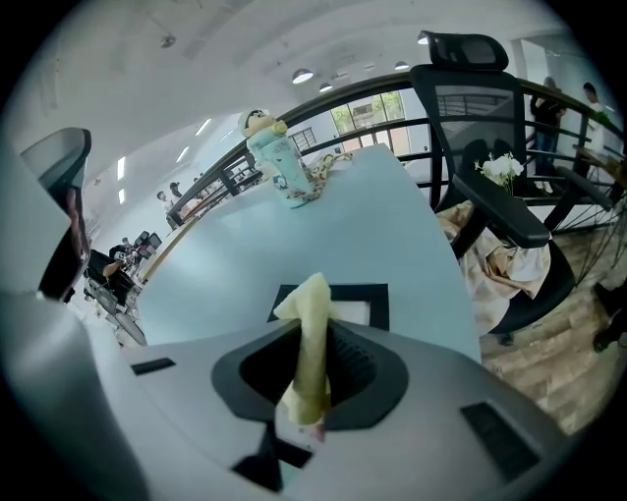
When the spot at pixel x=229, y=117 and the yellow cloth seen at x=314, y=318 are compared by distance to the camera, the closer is the yellow cloth seen at x=314, y=318.
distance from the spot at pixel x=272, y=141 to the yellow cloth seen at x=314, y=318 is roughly 284 mm
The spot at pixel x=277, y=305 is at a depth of 152 mm.
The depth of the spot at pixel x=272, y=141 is 222 mm.
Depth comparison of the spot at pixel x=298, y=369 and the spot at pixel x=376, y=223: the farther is the spot at pixel x=376, y=223.
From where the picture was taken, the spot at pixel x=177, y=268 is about 411 mm away.
